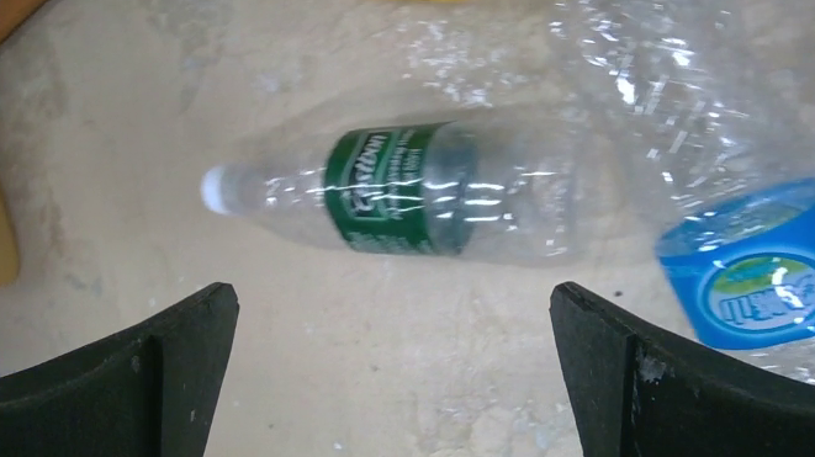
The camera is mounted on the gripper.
If the image were mirrored left-to-right, which side would the blue-label bottle near (x=771, y=280) be on relative to the green-label bottle near (x=408, y=187), right or left?
Answer:
Left
If we keep only the pixel columns to the right of the blue-label bottle near (x=771, y=280)'s center, is the green-label bottle near (x=408, y=187)'s center kept?
Answer:
No
